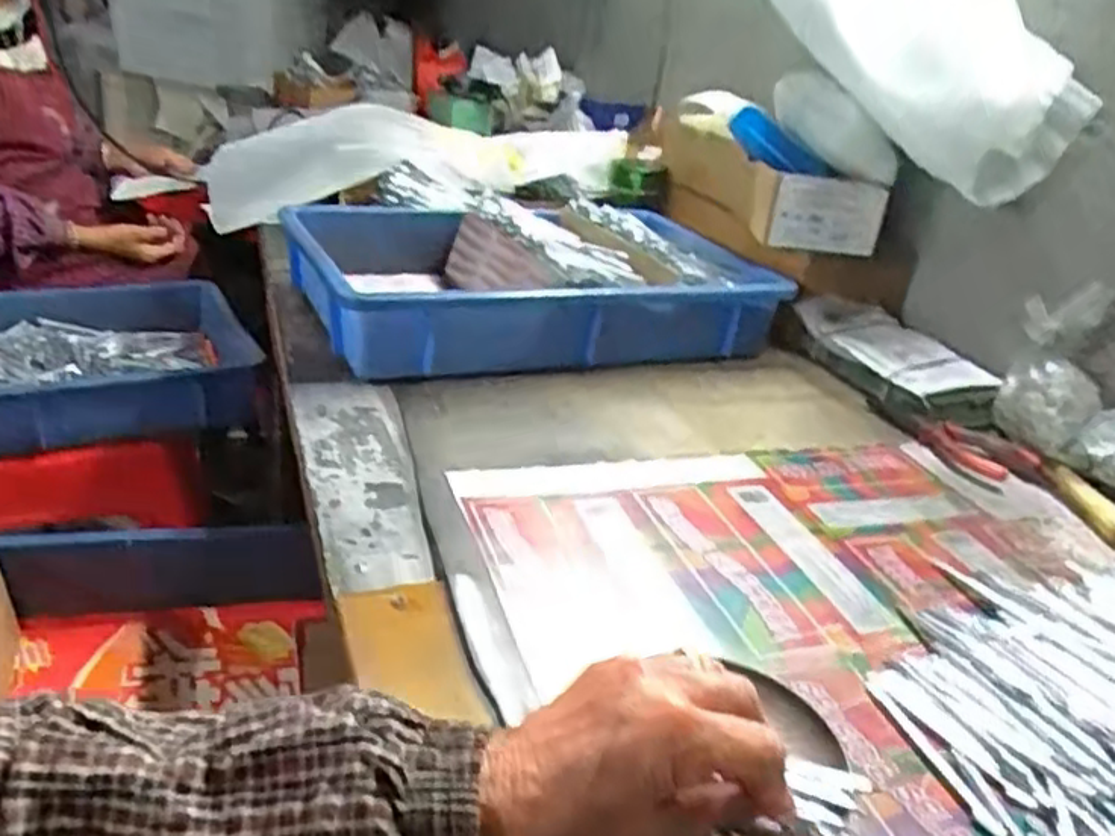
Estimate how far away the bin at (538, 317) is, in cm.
85.8
